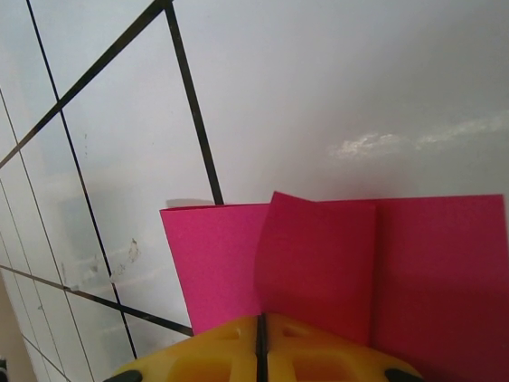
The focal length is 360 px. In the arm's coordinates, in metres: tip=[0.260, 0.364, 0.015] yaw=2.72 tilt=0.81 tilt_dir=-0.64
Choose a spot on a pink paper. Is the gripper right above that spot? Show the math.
Pink paper: at (314, 260)
Where the gripper would land: (271, 327)
Gap right in the image ≈ 0.014 m
Gap up in the image ≈ 0.025 m
Image right, in the arm's axes = (cos(yaw), sin(yaw)) = (cos(2.72), sin(2.72)) = (-0.912, 0.409)
Image up, in the arm's axes = (-sin(yaw), cos(yaw)) = (-0.409, -0.912)
Move = gap right × image right + gap up × image up = 0.014 × (-0.912, 0.409) + 0.025 × (-0.409, -0.912) = (-0.023, -0.017) m
Target = tip + move = (0.260, 0.364) + (-0.023, -0.017) = (0.237, 0.347) m
Distance to move = √((-0.023)² + (-0.017)²) = 0.029 m
Lined up (within 0.02 m)? 0.029 ≥ 0.02, so no
